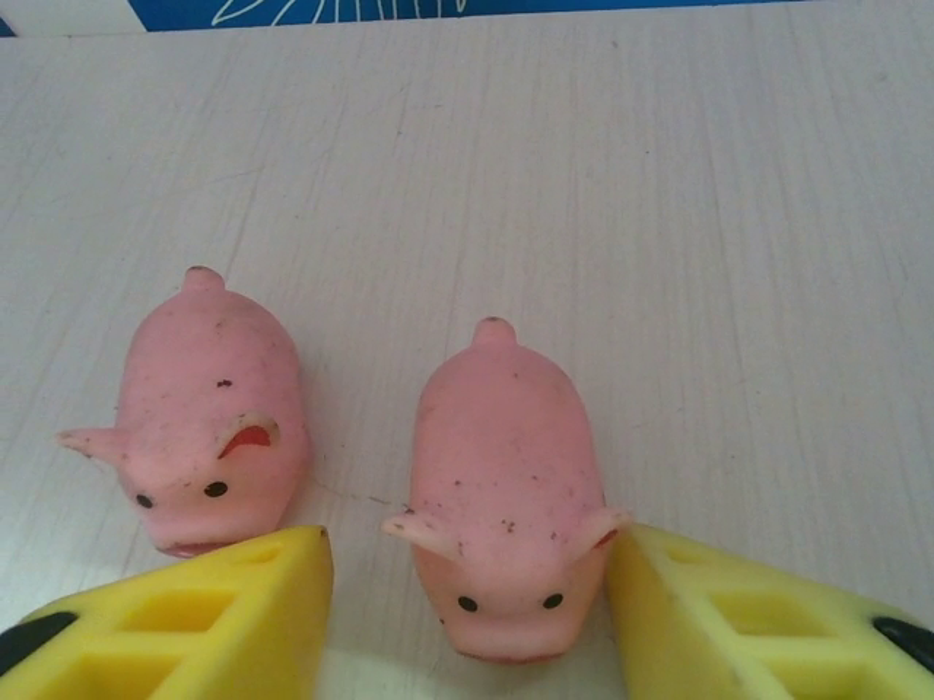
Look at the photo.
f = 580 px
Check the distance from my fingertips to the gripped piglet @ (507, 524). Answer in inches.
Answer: 0.9 inches away.
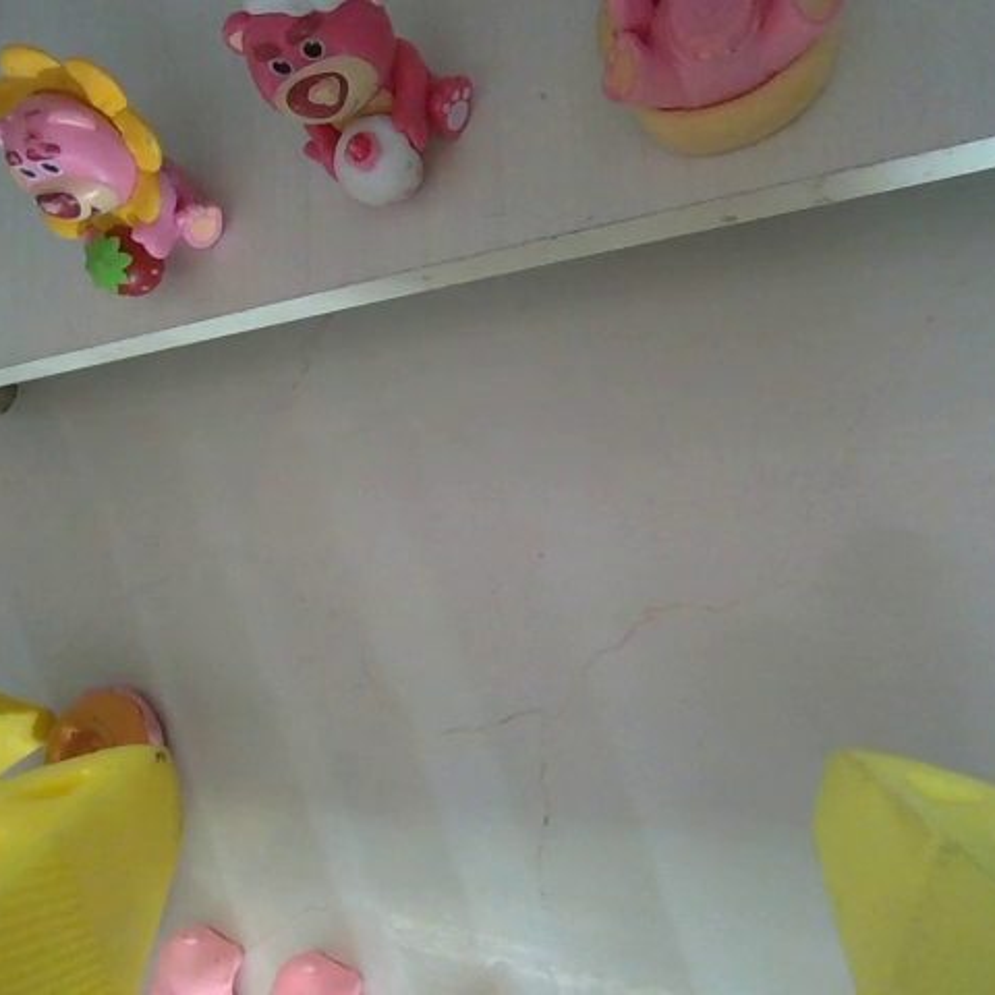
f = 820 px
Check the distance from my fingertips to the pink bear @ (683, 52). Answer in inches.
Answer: 6.0 inches away.
